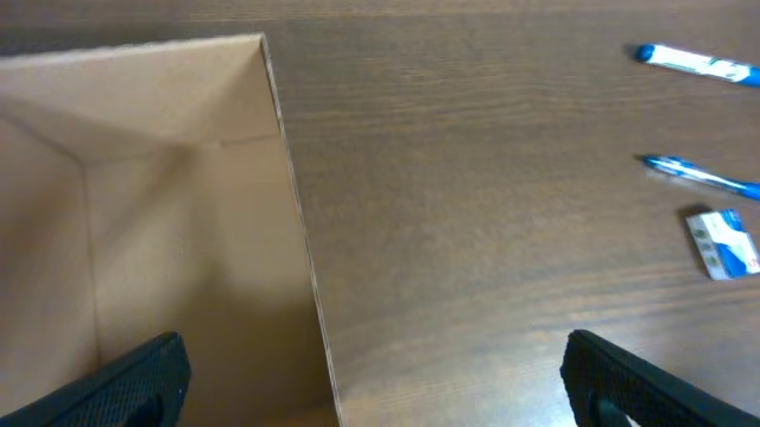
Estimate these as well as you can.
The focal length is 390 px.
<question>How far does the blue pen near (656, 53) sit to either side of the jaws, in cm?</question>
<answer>24.3 right</answer>
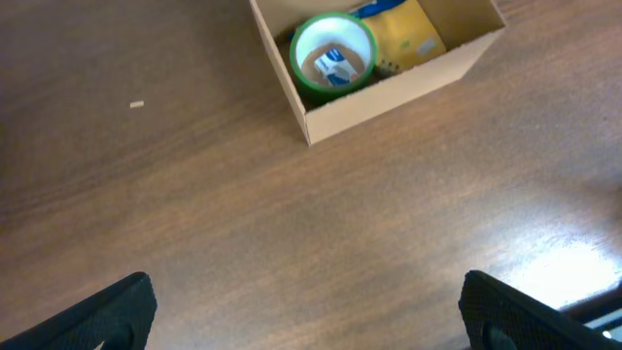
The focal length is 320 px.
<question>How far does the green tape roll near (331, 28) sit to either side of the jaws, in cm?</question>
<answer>2.2 right</answer>
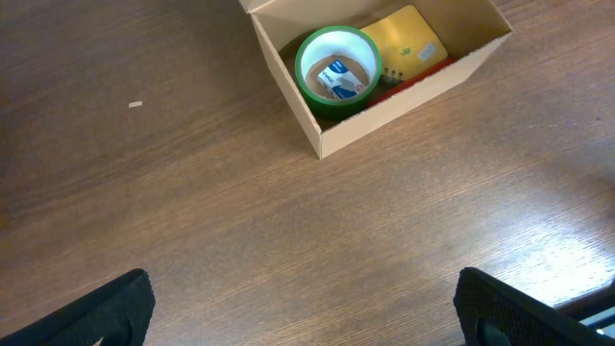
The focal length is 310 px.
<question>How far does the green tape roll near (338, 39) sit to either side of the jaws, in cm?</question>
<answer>3.4 right</answer>
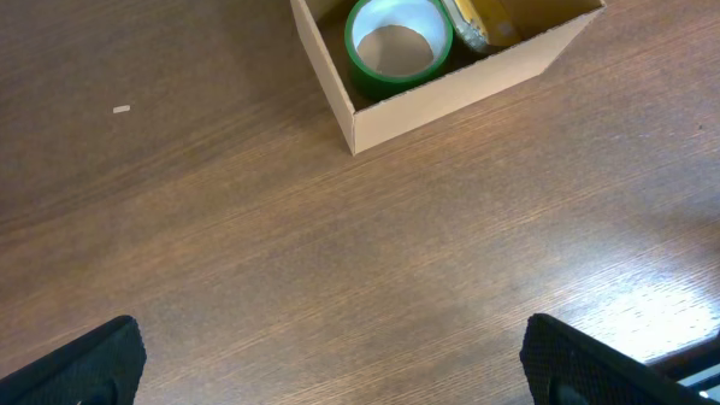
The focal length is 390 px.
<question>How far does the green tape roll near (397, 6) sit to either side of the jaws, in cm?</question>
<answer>5.2 right</answer>
